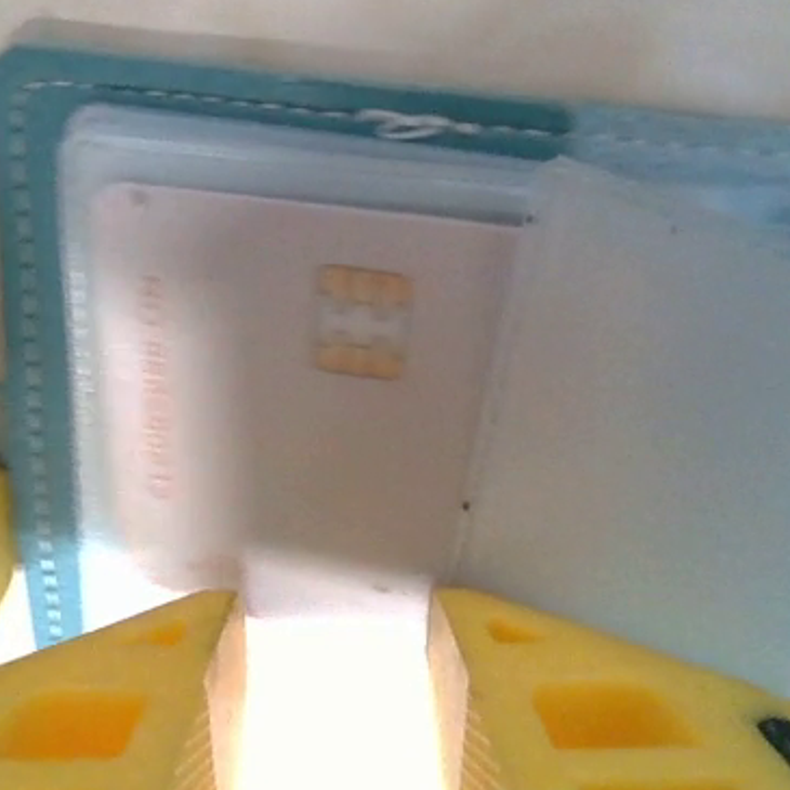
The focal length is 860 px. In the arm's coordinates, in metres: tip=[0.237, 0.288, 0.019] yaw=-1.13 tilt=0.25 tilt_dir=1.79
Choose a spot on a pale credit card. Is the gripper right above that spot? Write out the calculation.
Pale credit card: pixel (291, 386)
Spot straight below the gripper: (347, 606)
Error right in the picture ≈ -0.006 m
Error up in the picture ≈ 0.028 m
Picture right, in the arm's axes = (cos(yaw), sin(yaw)) = (cos(-1.13), sin(-1.13)) = (0.427, -0.904)
Picture up, in the arm's axes = (-sin(yaw), cos(yaw)) = (0.904, 0.427)
Move = error right * picture right + error up * picture up = -0.006 * (0.427, -0.904) + 0.028 * (0.904, 0.427) = (0.023, 0.017) m
New position = tip + move = (0.237, 0.288) + (0.023, 0.017) = (0.260, 0.305) m
Distance to move = sqrt(0.023^2 + 0.017^2) = 0.029 m
Lined up (within 0.02 m)? 0.029 >= 0.02, so no
